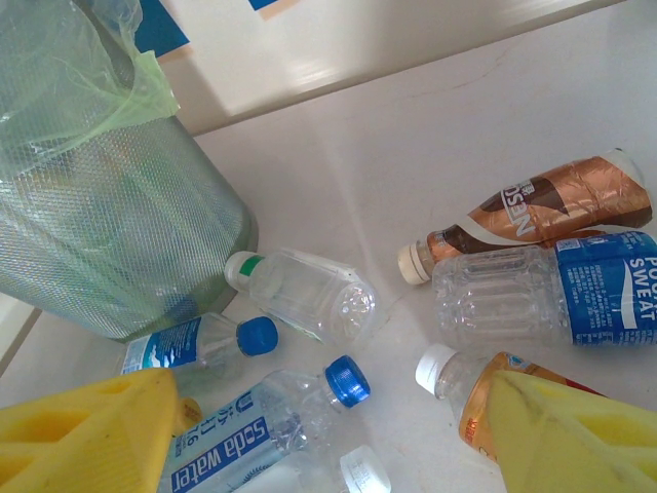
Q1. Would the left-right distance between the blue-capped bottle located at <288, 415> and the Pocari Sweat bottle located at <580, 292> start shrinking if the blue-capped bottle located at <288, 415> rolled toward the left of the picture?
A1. no

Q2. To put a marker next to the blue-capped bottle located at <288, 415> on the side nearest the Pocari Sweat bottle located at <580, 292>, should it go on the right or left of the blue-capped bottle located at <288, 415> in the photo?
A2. right

